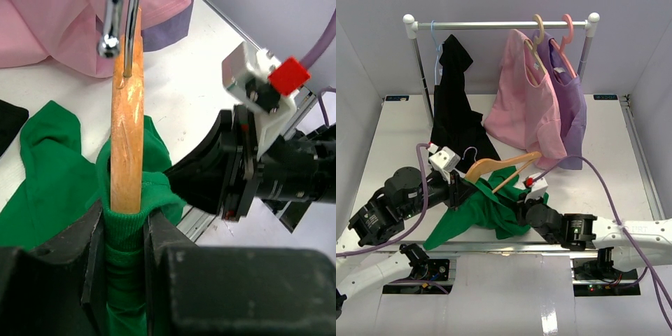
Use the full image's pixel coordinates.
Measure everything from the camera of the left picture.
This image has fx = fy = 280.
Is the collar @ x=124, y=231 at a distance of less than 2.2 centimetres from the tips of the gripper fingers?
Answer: No
